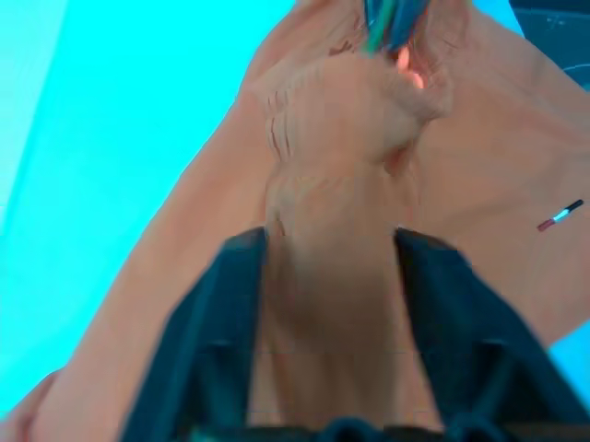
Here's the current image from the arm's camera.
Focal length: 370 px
The depth of point <471, 119> is 23.3 centimetres.
Of point <314, 19> and point <509, 324>, the lower depth value goes to point <509, 324>.
The segment joining point <509, 324> and point <471, 119> has a length of 20.0 centimetres.
From the look of it, point <243, 395> is 6.8 centimetres from the camera.
Going straight from point <457, 270> to point <408, 281> covers 1.2 centimetres.
In this image, the depth of point <252, 233> is roughly 8.5 centimetres.
